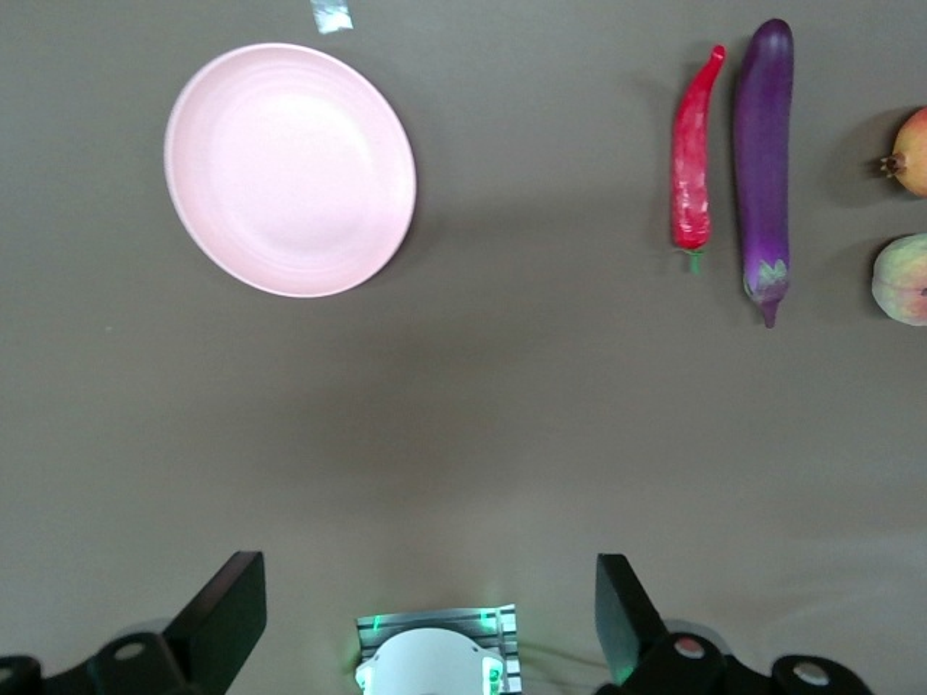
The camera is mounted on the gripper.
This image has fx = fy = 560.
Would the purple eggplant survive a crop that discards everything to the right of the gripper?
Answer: no
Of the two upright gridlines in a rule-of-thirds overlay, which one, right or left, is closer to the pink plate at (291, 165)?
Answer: left
